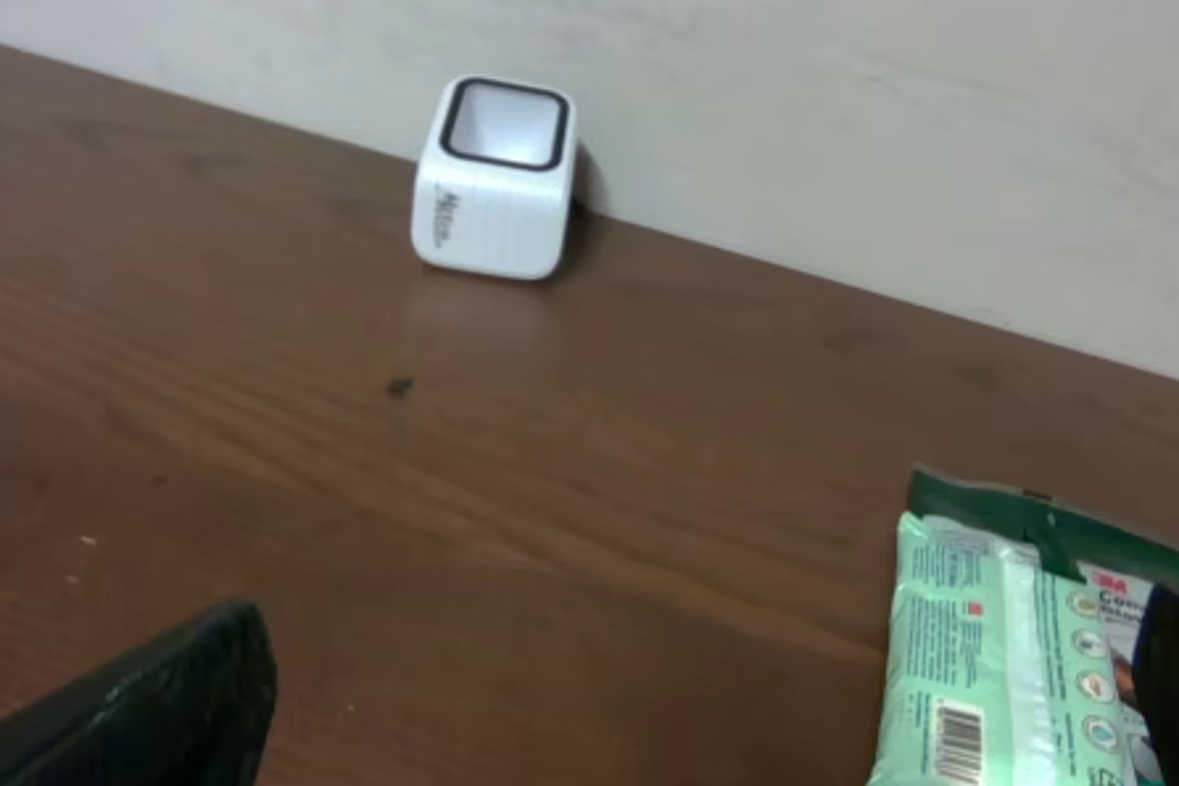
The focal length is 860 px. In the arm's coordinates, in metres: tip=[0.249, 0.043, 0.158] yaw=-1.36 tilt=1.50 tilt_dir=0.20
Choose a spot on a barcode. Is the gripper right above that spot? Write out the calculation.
Barcode: at (956, 742)
Spot straight below the gripper: below the picture
Error right in the picture ≈ 0.110 m
Error up in the picture ≈ 0.108 m
Picture right, in the arm's axes = (cos(yaw), sin(yaw)) = (cos(-1.36), sin(-1.36)) = (0.209, -0.978)
Picture up, in the arm's axes = (-sin(yaw), cos(yaw)) = (0.978, 0.209)
Move = error right × picture right + error up × picture up = 0.110 × (0.209, -0.978) + 0.108 × (0.978, 0.209) = (0.129, -0.085) m
New position = tip + move = (0.249, 0.043) + (0.129, -0.085) = (0.378, -0.042) m
Length of the move = √(0.129² + (-0.085)²) = 0.154 m
Lined up (within 0.02 m)? 0.154 ≥ 0.02, so no
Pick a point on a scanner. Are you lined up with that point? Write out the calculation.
Scanner: at (499, 178)
Spot straight below the gripper: below the picture
Error right in the picture ≈ -0.096 m
Error up in the picture ≈ 0.412 m
Picture right, in the arm's axes = (cos(yaw), sin(yaw)) = (cos(-1.36), sin(-1.36)) = (0.209, -0.978)
Picture up, in the arm's axes = (-sin(yaw), cos(yaw)) = (0.978, 0.209)
Move = error right × picture right + error up × picture up = -0.096 × (0.209, -0.978) + 0.412 × (0.978, 0.209) = (0.383, 0.180) m
New position = tip + move = (0.249, 0.043) + (0.383, 0.180) = (0.632, 0.223) m
Length of the move = √(0.383² + 0.180²) = 0.423 m
Lined up (within 0.02 m)? 0.423 ≥ 0.02, so no
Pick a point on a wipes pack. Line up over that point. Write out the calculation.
Wipes pack: at (974, 673)
Spot straight below the gripper: below the picture
Error right in the picture ≈ 0.123 m
Error up in the picture ≈ 0.135 m
Picture right, in the arm's axes = (cos(yaw), sin(yaw)) = (cos(-1.36), sin(-1.36)) = (0.209, -0.978)
Picture up, in the arm's axes = (-sin(yaw), cos(yaw)) = (0.978, 0.209)
Move = error right × picture right + error up × picture up = 0.123 × (0.209, -0.978) + 0.135 × (0.978, 0.209) = (0.158, -0.092) m
New position = tip + move = (0.249, 0.043) + (0.158, -0.092) = (0.407, -0.049) m
Length of the move = √(0.158² + (-0.092)²) = 0.183 m
Lined up before moving (within 0.02 m)? 0.183 ≥ 0.02, so no
